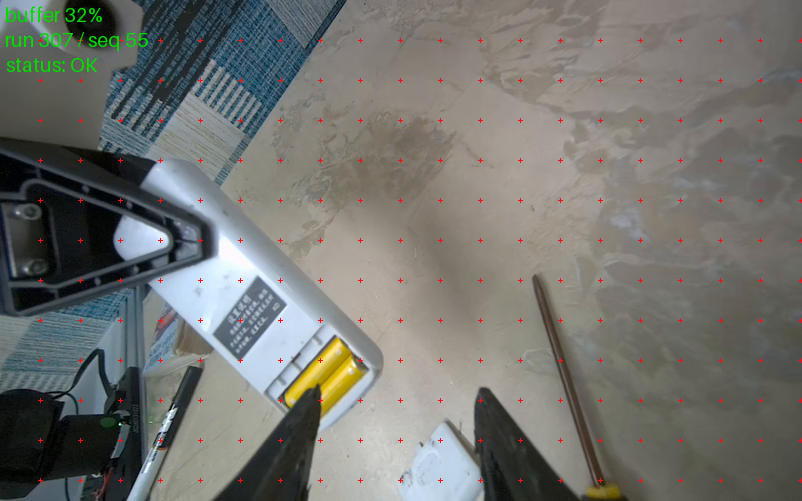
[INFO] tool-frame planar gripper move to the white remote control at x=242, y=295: Left by 7 centimetres, then up by 1 centimetre
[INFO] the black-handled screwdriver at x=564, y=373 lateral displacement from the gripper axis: Right by 9 centimetres
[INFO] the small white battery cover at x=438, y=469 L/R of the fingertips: Right
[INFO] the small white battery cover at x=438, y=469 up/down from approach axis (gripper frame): Down by 9 centimetres
